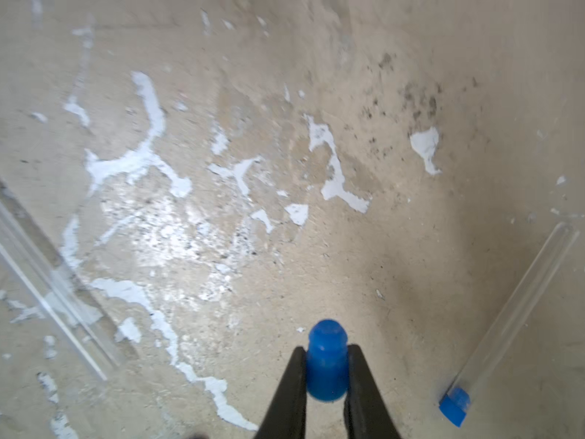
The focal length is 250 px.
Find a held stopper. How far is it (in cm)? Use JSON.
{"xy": [326, 368], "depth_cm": 8.2}
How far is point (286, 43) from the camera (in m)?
0.153
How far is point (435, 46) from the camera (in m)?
0.165
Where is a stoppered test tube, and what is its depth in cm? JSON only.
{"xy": [514, 317], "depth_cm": 19.0}
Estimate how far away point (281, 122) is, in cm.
15.7
